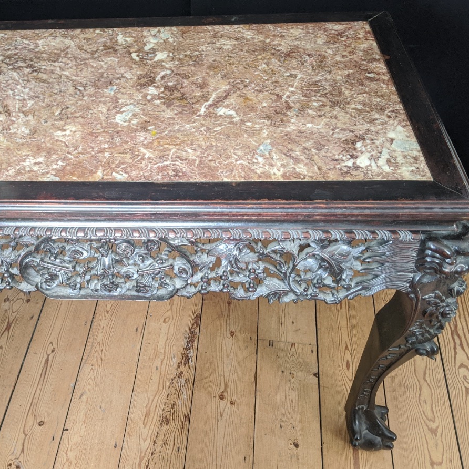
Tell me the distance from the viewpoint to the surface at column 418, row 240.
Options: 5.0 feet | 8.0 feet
5.0 feet
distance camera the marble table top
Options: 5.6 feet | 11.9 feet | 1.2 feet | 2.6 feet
5.6 feet
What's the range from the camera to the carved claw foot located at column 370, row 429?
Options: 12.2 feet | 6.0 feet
6.0 feet
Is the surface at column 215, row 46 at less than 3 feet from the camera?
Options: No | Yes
No
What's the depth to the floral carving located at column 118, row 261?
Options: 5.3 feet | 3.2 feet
5.3 feet
